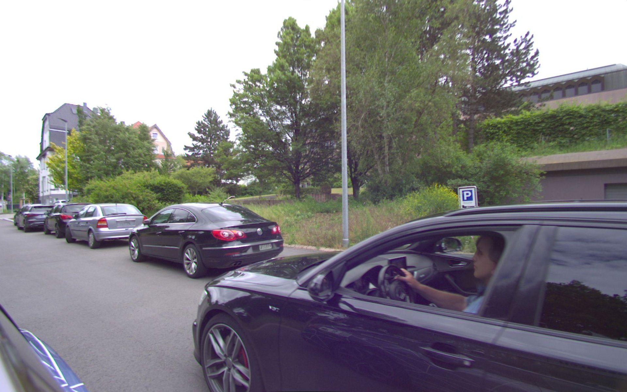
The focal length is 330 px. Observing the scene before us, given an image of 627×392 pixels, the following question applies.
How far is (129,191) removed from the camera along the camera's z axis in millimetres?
22236

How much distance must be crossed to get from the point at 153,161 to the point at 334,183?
24.3 metres

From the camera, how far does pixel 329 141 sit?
1927cm

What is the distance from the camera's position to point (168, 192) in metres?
24.7

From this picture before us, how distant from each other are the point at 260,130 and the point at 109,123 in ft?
87.4

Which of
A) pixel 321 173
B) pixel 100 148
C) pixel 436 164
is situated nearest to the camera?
pixel 436 164

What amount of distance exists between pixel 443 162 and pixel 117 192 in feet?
66.7

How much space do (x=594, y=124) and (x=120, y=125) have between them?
139ft

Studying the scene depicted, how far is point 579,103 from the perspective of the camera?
45.8 ft

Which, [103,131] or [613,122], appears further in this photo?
[103,131]

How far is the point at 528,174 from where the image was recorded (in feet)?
36.9

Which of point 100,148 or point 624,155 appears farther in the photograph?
point 100,148

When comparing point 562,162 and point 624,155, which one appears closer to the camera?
point 624,155

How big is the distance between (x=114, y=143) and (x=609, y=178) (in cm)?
4145

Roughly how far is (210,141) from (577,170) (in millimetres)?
40225

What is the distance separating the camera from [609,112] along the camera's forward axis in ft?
43.8

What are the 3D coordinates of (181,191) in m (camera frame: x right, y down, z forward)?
(-9.82, -0.26, 25.23)

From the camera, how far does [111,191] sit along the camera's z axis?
21.4m

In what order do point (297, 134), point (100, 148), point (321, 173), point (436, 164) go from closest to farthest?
point (436, 164) < point (297, 134) < point (321, 173) < point (100, 148)

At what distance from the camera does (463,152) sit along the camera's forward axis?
1296 centimetres

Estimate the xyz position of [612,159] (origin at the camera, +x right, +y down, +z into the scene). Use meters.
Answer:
(11.24, -1.26, 12.08)

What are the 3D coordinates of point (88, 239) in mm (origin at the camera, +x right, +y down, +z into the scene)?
(-7219, 1421, 10653)

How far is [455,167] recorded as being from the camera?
42.5 feet
